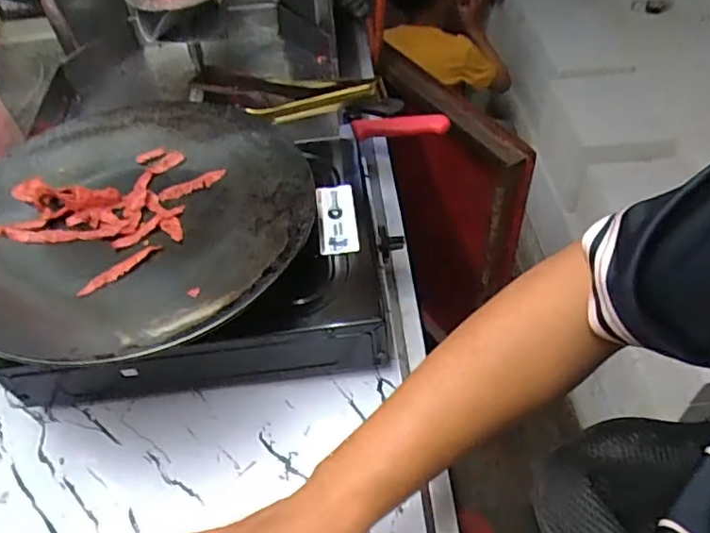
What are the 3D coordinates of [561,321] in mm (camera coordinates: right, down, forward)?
(134, 36, 369)

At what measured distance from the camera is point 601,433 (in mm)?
403

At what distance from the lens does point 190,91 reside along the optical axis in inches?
31.97

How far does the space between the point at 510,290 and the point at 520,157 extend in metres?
0.46

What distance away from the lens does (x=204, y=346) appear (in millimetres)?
500

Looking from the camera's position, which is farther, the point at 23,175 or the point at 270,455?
the point at 23,175

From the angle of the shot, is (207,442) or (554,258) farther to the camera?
(207,442)

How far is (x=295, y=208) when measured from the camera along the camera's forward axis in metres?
0.53

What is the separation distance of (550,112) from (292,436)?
50.42 inches

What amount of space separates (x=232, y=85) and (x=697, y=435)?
669 millimetres

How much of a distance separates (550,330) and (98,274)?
37.9cm

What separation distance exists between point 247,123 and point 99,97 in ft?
1.26

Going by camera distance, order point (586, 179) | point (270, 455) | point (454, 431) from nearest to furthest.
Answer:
point (454, 431)
point (270, 455)
point (586, 179)

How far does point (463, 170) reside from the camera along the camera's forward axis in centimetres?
81.9

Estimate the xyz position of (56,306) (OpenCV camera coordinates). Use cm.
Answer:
(-24.5, 3.3, 48.4)

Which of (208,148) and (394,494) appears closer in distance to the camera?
(394,494)

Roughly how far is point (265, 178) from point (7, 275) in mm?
239

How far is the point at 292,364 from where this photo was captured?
0.54 meters

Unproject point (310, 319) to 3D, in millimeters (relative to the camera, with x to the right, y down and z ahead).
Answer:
(-39, 47, 513)

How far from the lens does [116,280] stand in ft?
1.66

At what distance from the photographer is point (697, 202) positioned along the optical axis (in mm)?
322

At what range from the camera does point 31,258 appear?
1.722 feet

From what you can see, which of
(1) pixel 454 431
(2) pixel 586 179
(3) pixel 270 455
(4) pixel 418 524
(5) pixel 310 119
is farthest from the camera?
(2) pixel 586 179
